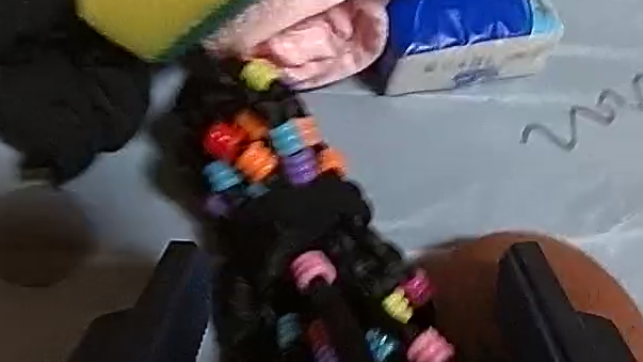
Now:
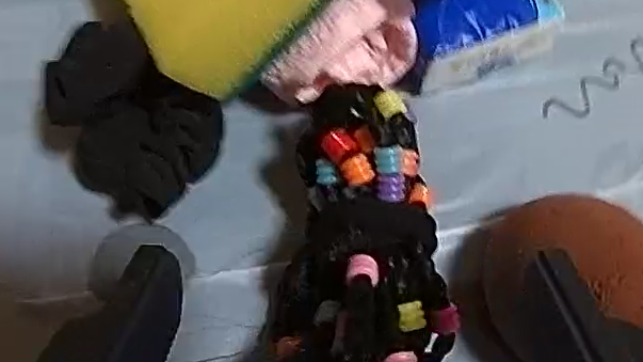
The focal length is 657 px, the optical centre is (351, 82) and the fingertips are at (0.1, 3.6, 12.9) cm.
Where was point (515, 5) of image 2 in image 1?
[507, 11]
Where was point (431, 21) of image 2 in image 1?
[407, 13]
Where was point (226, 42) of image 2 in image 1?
out of view
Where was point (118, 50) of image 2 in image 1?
out of view
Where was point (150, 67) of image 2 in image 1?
[71, 11]
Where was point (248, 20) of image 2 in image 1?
out of view
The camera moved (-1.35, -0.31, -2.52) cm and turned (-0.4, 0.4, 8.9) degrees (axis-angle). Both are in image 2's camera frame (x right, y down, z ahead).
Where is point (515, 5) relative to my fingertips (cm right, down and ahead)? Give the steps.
In image 1: (507, 11)
Lens distortion: small
Corrected for the turn = (507, 11) rotated by (0.4, -0.4, -8.9) degrees = (489, -16)
Shift in x = 489 - 515 = -26 px
Pixels from centre = 489 - 351 = 138 px
Depth = (focal length × move right - pixels from centre × move ahead) / shift = (657 × (-1.35) - 138 × (-2.52)) / (-26) = (-886.95 - (-347.76)) / (-26) = -539.19 / (-26) = 20.7 cm
Right of the camera ≈ 5.3 cm
Down from the camera ≈ -2.5 cm
From the fingertips = (right, down, depth) - fingertips = (5.3, -2.5, 20.7) - (0.1, 3.6, 12.9) = (5.2, -6.1, 7.8) cm
Between the fingers? no
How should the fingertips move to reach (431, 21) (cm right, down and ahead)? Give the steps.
In image 1: (407, 13)
Lens distortion: small
Corrected for the turn = (407, 13) rotated by (0.4, -0.4, -8.9) degrees = (391, 1)
Shift in x = 391 - 431 = -40 px
Pixels from centre = 391 - 351 = 40 px
Depth = (focal length × move right - pixels from centre × move ahead) / shift = (657 × (-1.35) - 40 × (-2.52)) / (-40) = (-886.95 - (-100.8)) / (-40) = -786.15 / (-40) = 19.7 cm
Right of the camera = (x - centre x) × depth / focal length = (431 - 351) × 19.7 / 657 = 2.4 cm
Down from the camera = (y - centre y) × depth / focal length = (21 - 82) × 19.7 / 657 = -1.8 cm
From the fingertips = (right, down, depth) - fingertips = (2.4, -1.8, 19.7) - (0.1, 3.6, 12.9) = (2.3, -5.4, 6.8) cm
Between the fingers? no
